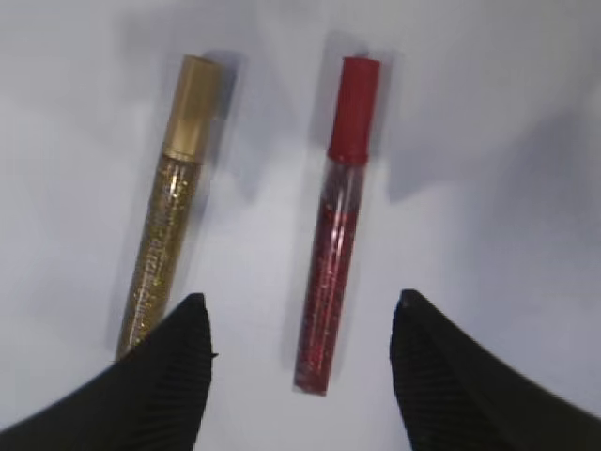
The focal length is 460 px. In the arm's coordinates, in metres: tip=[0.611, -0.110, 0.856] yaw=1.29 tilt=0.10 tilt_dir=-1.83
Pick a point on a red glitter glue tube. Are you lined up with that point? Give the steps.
Red glitter glue tube: at (332, 231)
Where the gripper would land: (309, 217)
Error right in the picture ≈ 0.008 m
Error up in the picture ≈ 0.000 m
Picture right, in the arm's axes = (cos(yaw), sin(yaw)) = (cos(1.29), sin(1.29)) = (0.277, 0.961)
Picture up, in the arm's axes = (-sin(yaw), cos(yaw)) = (-0.961, 0.277)
Move = error right · picture right + error up · picture up = 0.008 · (0.277, 0.961) + 0.000 · (-0.961, 0.277) = (0.002, 0.008) m
Goal = tip + move = (0.611, -0.110) + (0.002, 0.008) = (0.613, -0.102) m
Distance to move = √(0.002² + 0.008²) = 0.008 m
Lined up (within 0.02 m)? 0.008 < 0.02, so yes
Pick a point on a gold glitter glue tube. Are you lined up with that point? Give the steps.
Gold glitter glue tube: at (169, 211)
Where the gripper would land: (309, 217)
Error right in the picture ≈ -0.049 m
Error up in the picture ≈ 0.006 m
Picture right, in the arm's axes = (cos(yaw), sin(yaw)) = (cos(1.29), sin(1.29)) = (0.277, 0.961)
Picture up, in the arm's axes = (-sin(yaw), cos(yaw)) = (-0.961, 0.277)
Move = error right · picture right + error up · picture up = -0.049 · (0.277, 0.961) + 0.006 · (-0.961, 0.277) = (-0.019, -0.045) m
Goal = tip + move = (0.611, -0.110) + (-0.019, -0.045) = (0.592, -0.155) m
Distance to move = √((-0.019)² + (-0.045)²) = 0.049 m
Lined up (within 0.02 m)? 0.049 ≥ 0.02, so no
